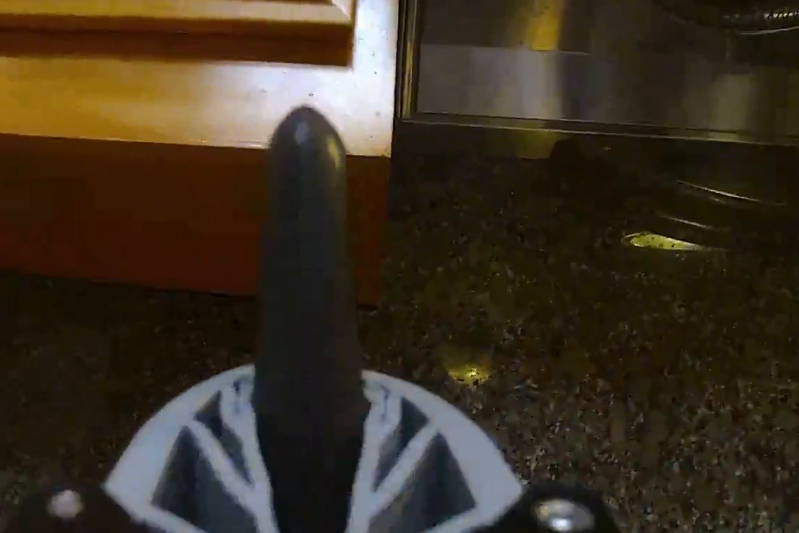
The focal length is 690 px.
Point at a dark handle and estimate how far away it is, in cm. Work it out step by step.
Pixel: (305, 271)
Edges: (254, 385), (361, 377)
Apparent span = √((361 - 254)² + (385 - 377)²) = 107 px
True span ≈ 1.6 cm
Depth = focal length · true span / apparent span = 690 · 1.6 / 107 = 10.3 cm
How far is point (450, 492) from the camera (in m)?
0.090
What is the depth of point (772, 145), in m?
0.559
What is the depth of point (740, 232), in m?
0.572
